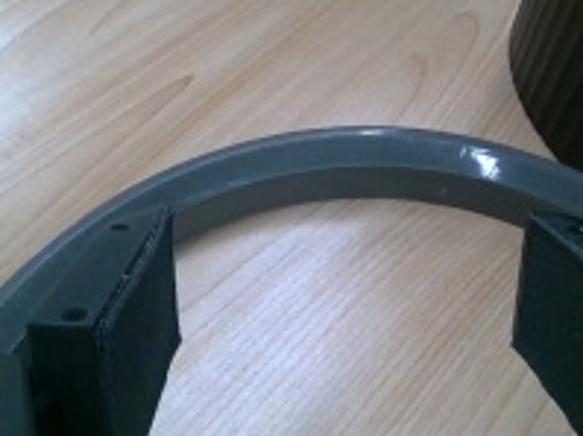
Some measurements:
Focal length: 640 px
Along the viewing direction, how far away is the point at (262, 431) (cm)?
Approximately 17.0 cm.

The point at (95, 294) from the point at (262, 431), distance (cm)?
Approximately 10.6 cm.

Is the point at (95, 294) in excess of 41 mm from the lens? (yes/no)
Yes.

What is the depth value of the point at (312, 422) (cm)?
Approximately 17.2 cm.

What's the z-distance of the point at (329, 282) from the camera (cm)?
Approximately 19.8 cm.

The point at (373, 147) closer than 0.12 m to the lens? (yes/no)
No.

